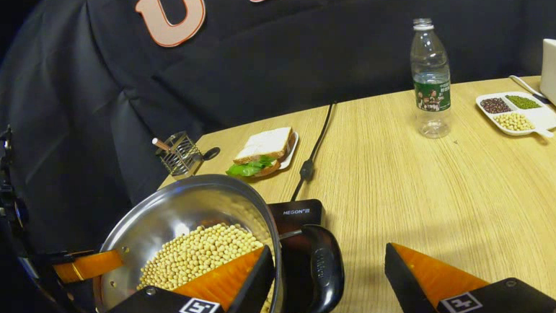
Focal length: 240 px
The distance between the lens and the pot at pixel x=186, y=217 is 28 cm.
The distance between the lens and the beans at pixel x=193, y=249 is 24 cm.
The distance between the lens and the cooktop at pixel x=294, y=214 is 26 cm.
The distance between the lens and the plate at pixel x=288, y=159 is 43 cm.
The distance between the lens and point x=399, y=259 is 11 cm.
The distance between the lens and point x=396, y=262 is 11 cm.
